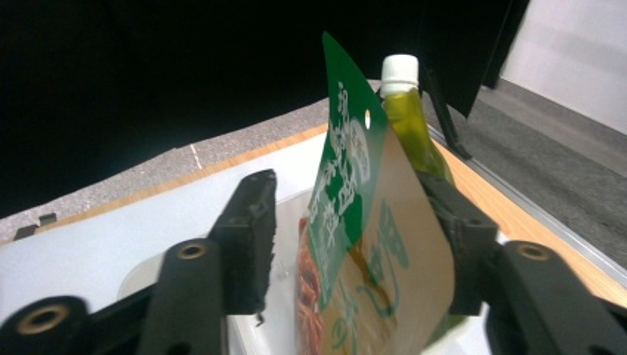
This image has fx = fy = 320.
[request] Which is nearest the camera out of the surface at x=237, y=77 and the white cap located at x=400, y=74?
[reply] The white cap located at x=400, y=74.
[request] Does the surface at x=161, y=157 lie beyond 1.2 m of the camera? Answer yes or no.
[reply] Yes.
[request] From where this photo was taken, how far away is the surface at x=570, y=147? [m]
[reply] About 1.35 m.
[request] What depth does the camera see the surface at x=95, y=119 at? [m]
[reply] About 1.04 m.
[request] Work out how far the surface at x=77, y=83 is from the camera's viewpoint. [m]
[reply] About 0.95 m.
